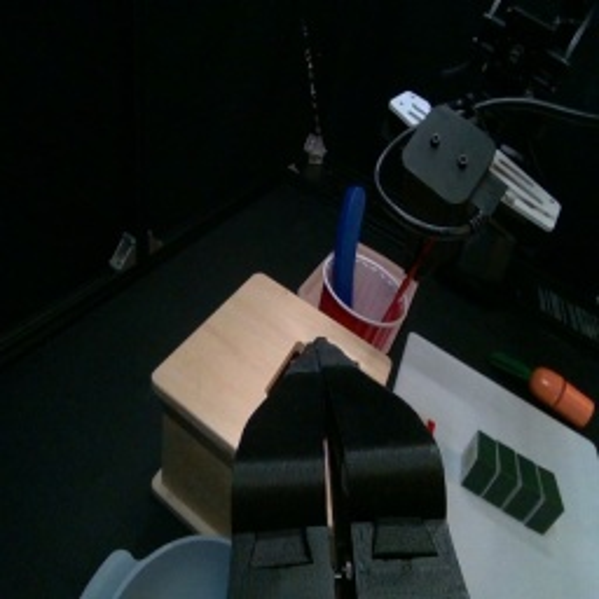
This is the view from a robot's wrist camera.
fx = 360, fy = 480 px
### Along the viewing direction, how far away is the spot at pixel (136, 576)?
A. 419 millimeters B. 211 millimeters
B

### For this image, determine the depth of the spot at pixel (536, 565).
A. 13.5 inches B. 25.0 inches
A

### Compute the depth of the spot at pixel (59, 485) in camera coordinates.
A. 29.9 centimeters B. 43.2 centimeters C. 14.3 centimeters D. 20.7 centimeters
A

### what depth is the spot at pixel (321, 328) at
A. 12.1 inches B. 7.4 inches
A

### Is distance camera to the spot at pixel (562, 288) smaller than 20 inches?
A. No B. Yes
A

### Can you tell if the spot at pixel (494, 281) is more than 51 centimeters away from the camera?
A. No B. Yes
B

